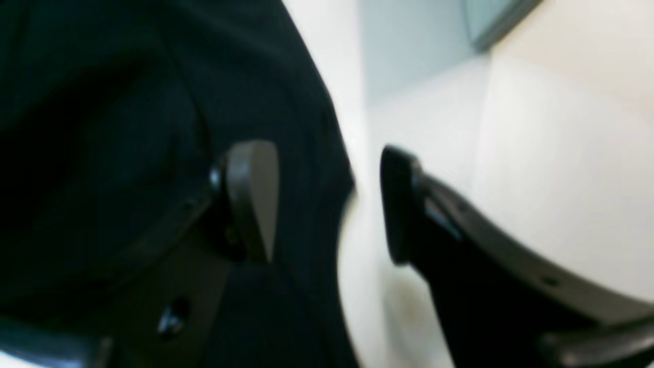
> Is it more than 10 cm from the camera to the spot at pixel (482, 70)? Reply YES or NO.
YES
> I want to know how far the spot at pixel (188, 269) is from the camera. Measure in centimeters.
7.2 cm
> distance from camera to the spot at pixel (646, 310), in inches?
1.8 in
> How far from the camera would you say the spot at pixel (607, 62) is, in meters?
0.357 m
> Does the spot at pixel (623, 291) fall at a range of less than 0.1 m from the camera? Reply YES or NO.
NO
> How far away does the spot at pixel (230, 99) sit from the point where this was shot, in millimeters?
200 mm
